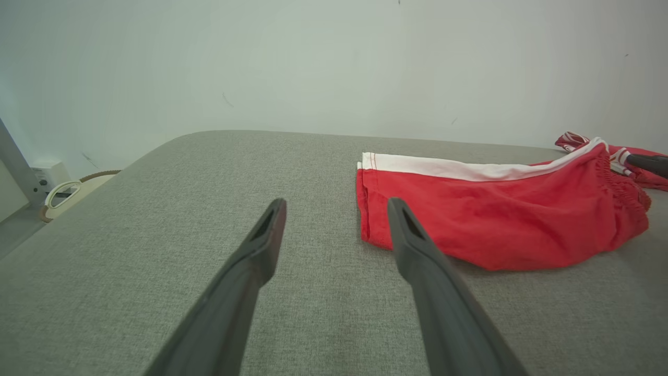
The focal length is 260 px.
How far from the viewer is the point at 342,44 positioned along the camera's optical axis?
1.788 ft

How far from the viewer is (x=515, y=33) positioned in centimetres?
52.3

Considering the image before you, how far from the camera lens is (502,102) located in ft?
1.957

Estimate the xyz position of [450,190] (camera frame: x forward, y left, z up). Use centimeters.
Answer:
(28.1, -13.1, 1.0)

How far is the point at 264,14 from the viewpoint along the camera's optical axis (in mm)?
519

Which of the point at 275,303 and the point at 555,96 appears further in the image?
the point at 555,96

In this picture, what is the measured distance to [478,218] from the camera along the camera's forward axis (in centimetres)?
23.8

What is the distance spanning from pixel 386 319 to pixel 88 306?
8.75 inches

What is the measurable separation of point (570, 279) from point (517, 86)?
0.548 m

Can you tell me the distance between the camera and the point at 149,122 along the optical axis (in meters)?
0.631

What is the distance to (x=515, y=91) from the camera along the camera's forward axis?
583mm

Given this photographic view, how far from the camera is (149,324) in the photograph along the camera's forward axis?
0.174 metres

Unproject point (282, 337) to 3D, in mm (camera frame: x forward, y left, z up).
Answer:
(173, 34, -95)

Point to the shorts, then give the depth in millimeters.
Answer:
[501, 209], 237 millimeters

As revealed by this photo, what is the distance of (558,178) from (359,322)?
25.3 cm

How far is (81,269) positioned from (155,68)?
549 millimetres

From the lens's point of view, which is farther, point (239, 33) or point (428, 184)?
point (239, 33)

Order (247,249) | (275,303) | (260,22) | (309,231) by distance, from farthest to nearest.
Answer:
1. (260,22)
2. (309,231)
3. (275,303)
4. (247,249)
